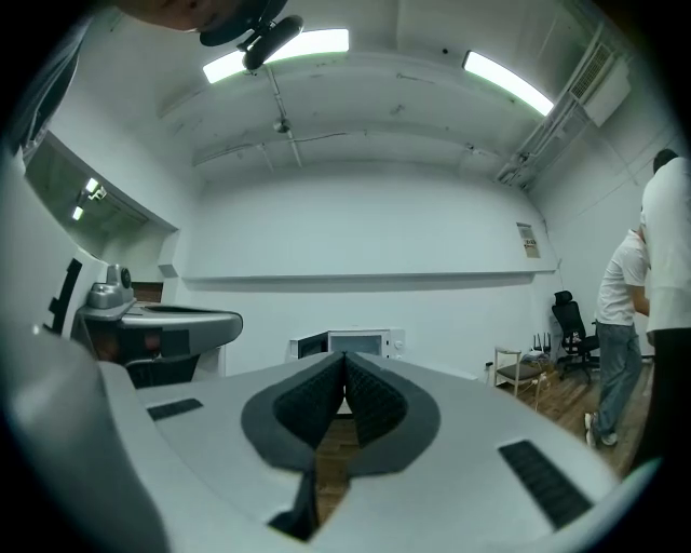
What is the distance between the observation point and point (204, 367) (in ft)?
4.552

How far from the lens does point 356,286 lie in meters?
1.619

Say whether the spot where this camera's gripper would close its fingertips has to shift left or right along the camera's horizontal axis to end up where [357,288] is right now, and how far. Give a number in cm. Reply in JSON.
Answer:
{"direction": "right", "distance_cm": 12.7}

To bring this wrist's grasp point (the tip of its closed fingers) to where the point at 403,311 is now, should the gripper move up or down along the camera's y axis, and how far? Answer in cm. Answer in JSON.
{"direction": "down", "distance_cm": 31.0}

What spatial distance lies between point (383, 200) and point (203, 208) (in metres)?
2.458

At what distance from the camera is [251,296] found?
1.631m

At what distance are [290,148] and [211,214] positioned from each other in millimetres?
1364

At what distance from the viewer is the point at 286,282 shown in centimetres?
165.5

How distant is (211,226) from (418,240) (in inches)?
98.67

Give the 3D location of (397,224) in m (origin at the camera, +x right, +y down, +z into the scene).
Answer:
(0.544, -0.532, 1.625)

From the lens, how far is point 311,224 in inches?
65.09

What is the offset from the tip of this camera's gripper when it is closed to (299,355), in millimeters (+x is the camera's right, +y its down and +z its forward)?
(-146, 216, 391)

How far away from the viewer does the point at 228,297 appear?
163.6 cm

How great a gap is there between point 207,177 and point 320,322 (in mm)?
2681

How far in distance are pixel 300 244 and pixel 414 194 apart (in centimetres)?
140.7

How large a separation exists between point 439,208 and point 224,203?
273.3cm

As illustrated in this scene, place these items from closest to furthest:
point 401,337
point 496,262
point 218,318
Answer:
point 218,318 < point 401,337 < point 496,262

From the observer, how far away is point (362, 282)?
1.629 m

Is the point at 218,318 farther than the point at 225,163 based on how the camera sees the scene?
No

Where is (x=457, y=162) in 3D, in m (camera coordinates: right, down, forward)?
(1.555, -1.571, 1.750)

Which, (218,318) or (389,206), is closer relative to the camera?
(218,318)

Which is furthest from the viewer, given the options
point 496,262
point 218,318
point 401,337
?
point 496,262

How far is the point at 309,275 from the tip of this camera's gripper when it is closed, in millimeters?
1470

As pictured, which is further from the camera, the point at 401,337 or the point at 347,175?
the point at 347,175

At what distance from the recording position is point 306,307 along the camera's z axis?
5.204 ft

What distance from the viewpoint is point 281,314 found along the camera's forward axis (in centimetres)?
157.5

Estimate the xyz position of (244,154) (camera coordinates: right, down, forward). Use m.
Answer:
(-1.303, -1.543, 1.618)
